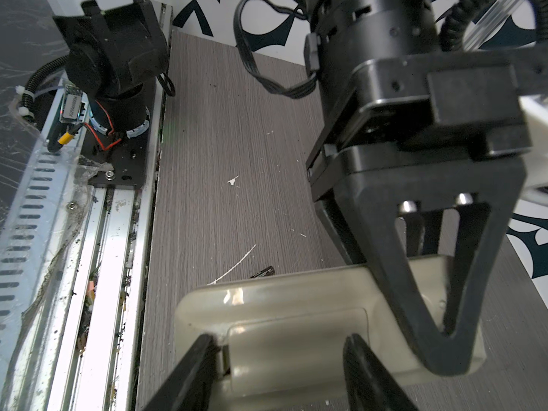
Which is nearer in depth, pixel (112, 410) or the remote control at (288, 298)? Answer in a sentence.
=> Of pixel (112, 410) and the remote control at (288, 298), the one in front from the camera's view is the remote control at (288, 298).
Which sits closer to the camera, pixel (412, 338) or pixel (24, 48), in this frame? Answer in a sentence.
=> The nearer to the camera, of pixel (412, 338) and pixel (24, 48), is pixel (412, 338).
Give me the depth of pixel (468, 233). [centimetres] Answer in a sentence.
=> The camera sees pixel (468, 233) at a depth of 10 centimetres.
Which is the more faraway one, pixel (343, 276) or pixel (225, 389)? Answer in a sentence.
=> For pixel (343, 276) versus pixel (225, 389), the deeper object is pixel (343, 276).
